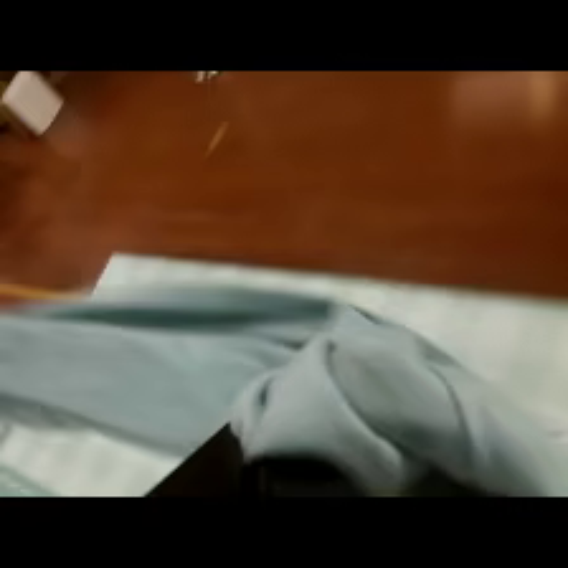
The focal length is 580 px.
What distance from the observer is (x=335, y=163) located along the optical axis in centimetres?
80.2

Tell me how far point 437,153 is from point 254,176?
27.5 cm

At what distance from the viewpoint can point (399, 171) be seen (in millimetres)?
735

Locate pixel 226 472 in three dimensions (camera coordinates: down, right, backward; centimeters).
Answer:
(4.0, -0.5, -14.7)

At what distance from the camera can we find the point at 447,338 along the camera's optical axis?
604 millimetres

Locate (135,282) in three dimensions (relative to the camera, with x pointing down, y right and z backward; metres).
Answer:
(-0.051, -0.172, -0.902)

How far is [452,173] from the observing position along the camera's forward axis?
694mm

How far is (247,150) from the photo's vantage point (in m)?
0.92

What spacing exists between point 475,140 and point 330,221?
19.6 cm

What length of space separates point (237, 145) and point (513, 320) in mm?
535

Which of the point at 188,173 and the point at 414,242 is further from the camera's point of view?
the point at 188,173

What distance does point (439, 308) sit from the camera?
2.041 feet

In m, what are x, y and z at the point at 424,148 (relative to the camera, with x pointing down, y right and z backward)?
(-0.211, 0.224, -0.732)

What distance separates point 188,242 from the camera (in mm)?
884

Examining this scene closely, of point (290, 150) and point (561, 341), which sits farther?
point (290, 150)

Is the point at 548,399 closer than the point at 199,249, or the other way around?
the point at 548,399

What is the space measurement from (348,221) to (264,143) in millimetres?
240

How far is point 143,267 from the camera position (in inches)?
35.83

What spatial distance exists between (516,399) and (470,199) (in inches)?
9.60

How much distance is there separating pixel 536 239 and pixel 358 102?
0.35 metres

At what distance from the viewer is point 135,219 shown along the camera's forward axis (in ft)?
3.23
